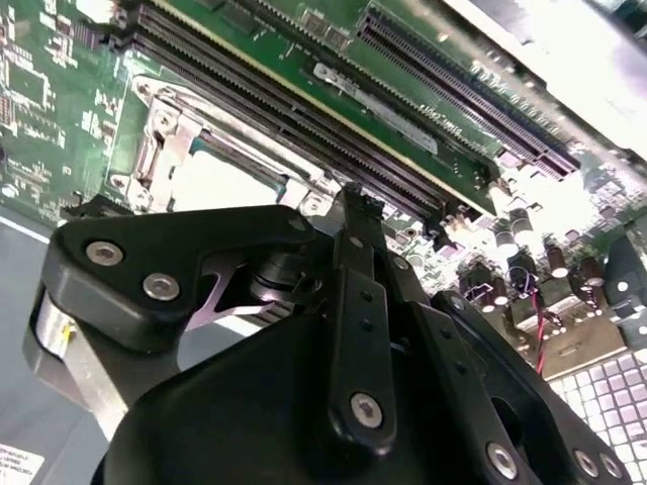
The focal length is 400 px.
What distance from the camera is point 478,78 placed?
130 mm

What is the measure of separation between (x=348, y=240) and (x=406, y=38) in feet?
0.209

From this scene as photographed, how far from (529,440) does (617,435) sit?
9.3 cm

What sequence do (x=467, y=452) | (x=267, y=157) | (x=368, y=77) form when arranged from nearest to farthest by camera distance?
(x=467, y=452)
(x=368, y=77)
(x=267, y=157)

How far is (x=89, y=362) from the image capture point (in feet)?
0.225

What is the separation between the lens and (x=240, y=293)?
0.348 ft

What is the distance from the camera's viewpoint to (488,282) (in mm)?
184

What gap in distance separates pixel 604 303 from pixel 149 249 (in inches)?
7.33

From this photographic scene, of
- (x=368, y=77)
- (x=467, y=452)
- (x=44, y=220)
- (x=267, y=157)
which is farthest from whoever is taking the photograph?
(x=44, y=220)

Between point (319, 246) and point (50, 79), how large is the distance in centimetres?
13.5

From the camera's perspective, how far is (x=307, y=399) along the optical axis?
0.068 m

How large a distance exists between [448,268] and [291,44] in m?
0.123

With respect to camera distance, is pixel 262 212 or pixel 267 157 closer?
pixel 262 212

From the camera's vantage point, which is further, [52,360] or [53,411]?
[53,411]

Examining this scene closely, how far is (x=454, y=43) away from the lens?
4.89 inches

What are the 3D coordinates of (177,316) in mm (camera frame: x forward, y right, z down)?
(69, -25, 13)

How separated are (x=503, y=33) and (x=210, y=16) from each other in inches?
3.17

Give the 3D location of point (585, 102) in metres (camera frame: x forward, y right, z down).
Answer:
(0.066, 0.044, -0.023)

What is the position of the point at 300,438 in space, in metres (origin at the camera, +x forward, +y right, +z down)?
(0.061, -0.003, 0.030)

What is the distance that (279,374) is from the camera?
7.0 cm

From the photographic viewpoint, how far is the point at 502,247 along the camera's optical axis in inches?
6.64

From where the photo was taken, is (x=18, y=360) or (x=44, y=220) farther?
(x=44, y=220)

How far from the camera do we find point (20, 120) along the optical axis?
17.7 cm
